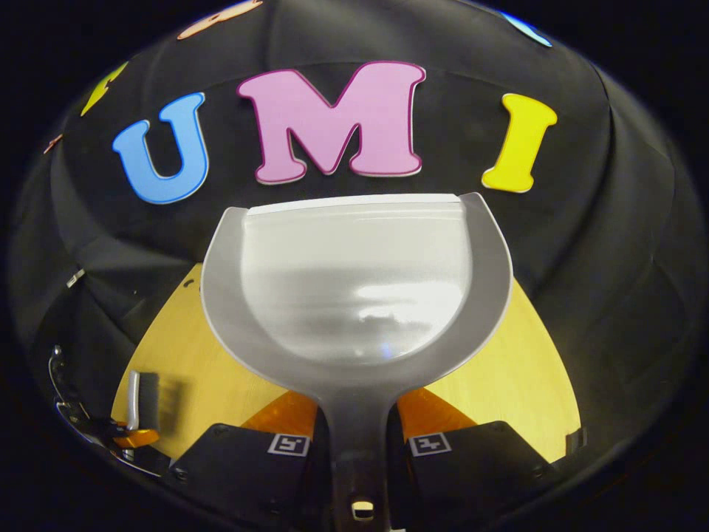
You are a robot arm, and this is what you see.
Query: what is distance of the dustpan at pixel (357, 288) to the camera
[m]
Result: 0.173
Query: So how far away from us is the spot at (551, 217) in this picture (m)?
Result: 0.469
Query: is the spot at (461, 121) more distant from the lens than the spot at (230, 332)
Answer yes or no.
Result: yes
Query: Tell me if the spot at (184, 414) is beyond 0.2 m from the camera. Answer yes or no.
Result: yes
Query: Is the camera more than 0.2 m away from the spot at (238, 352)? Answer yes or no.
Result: no
